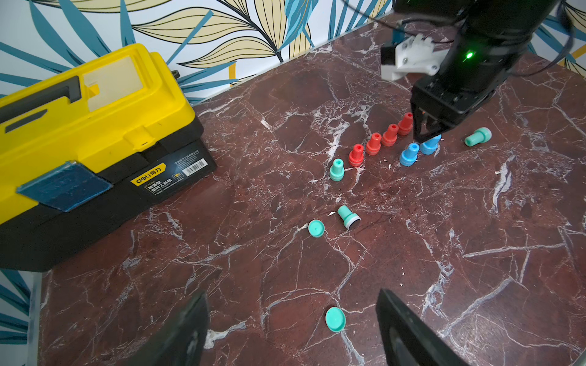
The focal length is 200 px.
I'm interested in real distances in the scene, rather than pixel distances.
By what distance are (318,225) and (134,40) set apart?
49.2 centimetres

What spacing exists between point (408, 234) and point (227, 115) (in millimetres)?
442

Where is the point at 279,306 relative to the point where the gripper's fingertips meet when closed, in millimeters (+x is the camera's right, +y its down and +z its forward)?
(-19, 117, 200)

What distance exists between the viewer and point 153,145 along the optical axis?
292mm

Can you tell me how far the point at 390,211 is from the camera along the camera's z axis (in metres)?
0.347

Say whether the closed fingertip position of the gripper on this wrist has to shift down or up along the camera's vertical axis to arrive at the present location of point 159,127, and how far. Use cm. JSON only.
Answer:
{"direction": "up", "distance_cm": 11.9}

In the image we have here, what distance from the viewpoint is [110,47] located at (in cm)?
39.8

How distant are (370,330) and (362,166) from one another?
246 millimetres

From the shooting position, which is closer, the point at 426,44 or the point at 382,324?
the point at 382,324

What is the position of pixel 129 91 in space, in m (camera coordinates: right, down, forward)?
(-0.216, -0.113, 0.271)

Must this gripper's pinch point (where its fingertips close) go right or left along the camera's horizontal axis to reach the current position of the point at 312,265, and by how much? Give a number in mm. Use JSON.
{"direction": "right", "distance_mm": 30}

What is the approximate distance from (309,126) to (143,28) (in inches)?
14.75

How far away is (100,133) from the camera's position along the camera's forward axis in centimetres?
25.5

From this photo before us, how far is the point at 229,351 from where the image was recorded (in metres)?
0.276

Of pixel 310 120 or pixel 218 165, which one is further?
pixel 310 120

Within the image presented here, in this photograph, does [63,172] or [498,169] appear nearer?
[63,172]

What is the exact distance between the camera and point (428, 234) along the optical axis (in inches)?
12.78

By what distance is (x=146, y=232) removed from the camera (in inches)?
14.45

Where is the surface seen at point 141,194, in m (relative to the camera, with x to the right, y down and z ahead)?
(-0.257, 0.020, 0.350)

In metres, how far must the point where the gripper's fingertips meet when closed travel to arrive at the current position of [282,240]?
0.248

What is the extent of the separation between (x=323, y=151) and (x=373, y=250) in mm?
196

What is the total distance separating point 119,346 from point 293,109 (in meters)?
0.489

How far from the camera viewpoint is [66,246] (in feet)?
1.090

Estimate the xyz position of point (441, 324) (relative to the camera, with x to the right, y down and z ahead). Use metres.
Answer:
(0.196, 0.175, 0.270)

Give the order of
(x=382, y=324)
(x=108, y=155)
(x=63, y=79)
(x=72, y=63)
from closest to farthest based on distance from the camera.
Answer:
(x=382, y=324) < (x=108, y=155) < (x=63, y=79) < (x=72, y=63)

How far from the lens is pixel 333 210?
1.170ft

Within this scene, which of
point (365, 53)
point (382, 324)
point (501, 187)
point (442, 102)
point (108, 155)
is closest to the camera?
point (382, 324)
